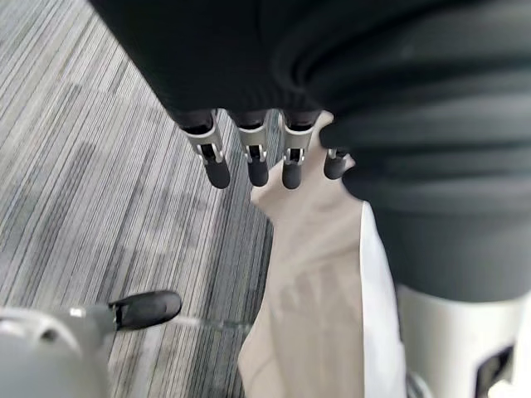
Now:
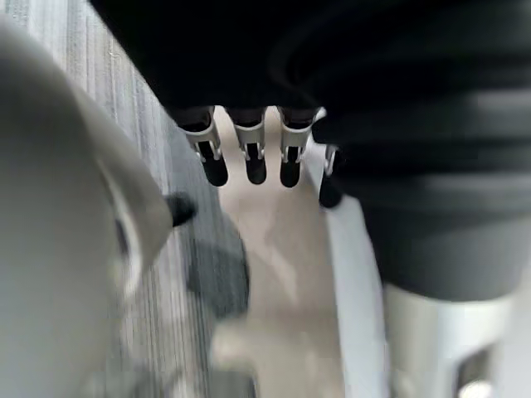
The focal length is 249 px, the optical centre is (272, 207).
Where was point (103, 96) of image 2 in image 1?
hidden
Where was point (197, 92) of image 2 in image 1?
on the gripper
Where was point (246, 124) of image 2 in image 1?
on the gripper
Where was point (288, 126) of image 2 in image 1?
on the gripper
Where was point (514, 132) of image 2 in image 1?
on the gripper
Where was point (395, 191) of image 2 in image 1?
on the gripper
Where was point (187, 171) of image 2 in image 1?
[249, 192]
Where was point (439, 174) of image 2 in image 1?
on the gripper
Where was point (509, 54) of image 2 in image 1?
on the gripper
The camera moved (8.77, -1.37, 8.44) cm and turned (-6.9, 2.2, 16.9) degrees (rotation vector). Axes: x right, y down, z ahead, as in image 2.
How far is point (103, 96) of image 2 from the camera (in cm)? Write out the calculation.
Match in image 1: hidden, so can't triangulate
Estimated depth ~ 57.6 cm
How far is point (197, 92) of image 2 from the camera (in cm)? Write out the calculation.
Match in image 1: it moves with the camera, so can't triangulate
Estimated depth ~ 7.7 cm
